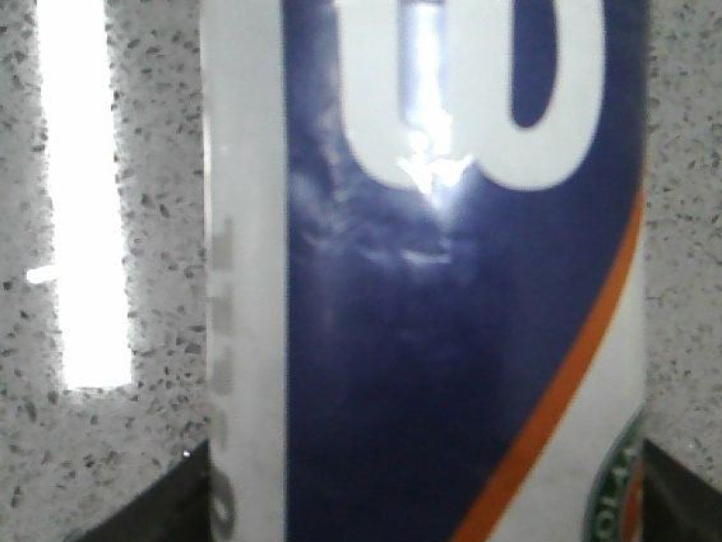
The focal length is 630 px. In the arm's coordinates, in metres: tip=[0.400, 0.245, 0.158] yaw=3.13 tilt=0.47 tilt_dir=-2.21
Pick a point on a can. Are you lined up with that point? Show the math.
Can: pixel (422, 320)
Going straight down, the gripper lands at: (420, 463)
Error right in the picture: about -0.011 m
Error up in the picture: about 0.027 m
Picture right, in the arm's axes = (cos(yaw), sin(yaw)) = (cos(3.13), sin(3.13)) = (-1.000, 0.012)
Picture up, in the arm's axes = (-sin(yaw), cos(yaw)) = (-0.012, -1.000)
Move = error right * picture right + error up * picture up = -0.011 * (-1.000, 0.012) + 0.027 * (-0.012, -1.000) = (0.011, -0.027) m
New position = tip + move = (0.400, 0.245) + (0.011, -0.027) = (0.411, 0.218) m
Distance to move = sqrt(0.011^2 + (-0.027)^2) = 0.029 m
Lined up (within 0.02 m)? 0.029 >= 0.02, so no
